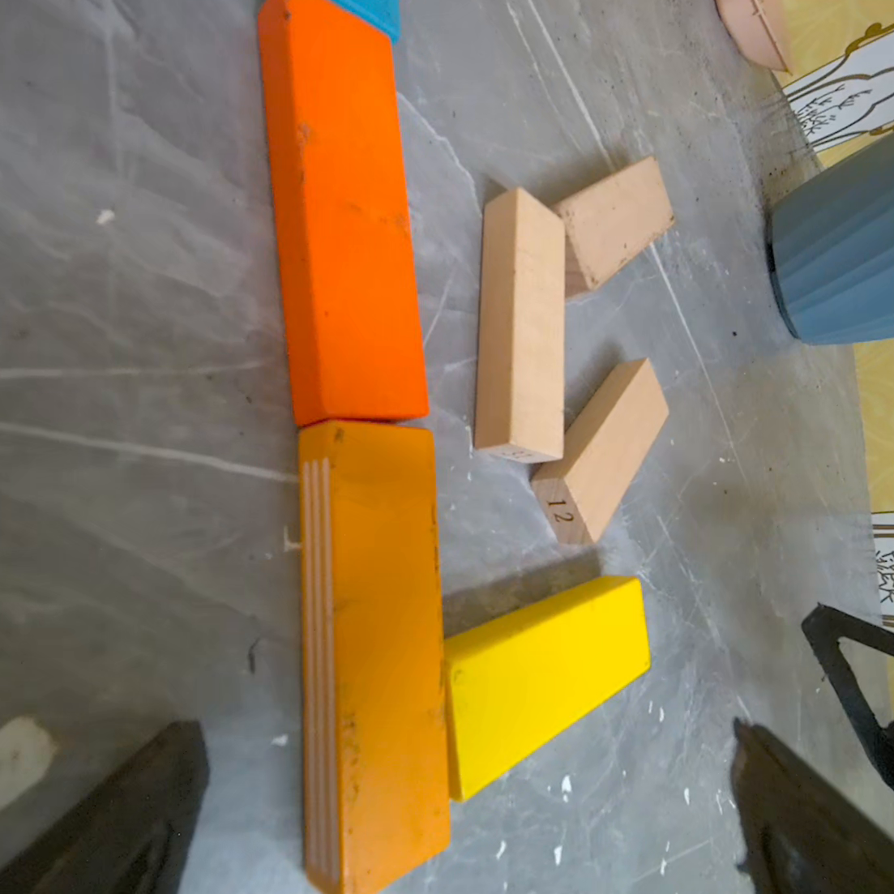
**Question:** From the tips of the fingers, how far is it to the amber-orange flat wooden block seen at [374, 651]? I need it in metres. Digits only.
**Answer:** 0.027

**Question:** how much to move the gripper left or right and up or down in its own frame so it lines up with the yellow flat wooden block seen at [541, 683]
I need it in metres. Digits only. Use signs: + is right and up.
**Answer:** 0.023, -0.030

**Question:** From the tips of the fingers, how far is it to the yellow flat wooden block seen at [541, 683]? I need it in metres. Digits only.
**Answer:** 0.055

